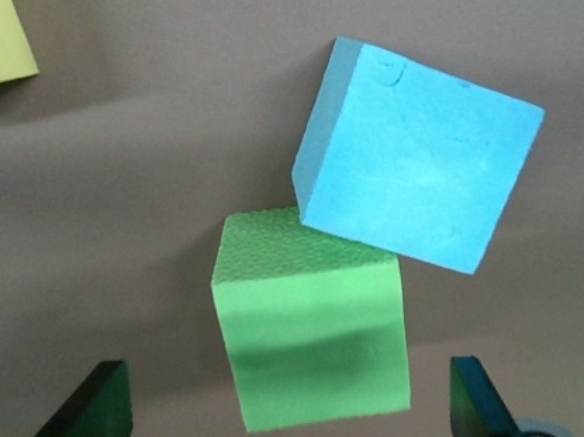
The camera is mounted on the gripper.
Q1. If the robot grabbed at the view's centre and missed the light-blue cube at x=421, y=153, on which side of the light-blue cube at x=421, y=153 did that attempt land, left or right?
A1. Left

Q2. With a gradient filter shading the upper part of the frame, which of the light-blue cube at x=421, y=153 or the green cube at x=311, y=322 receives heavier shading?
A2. The light-blue cube

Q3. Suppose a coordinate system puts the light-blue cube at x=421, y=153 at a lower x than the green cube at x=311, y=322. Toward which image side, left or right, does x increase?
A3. Left

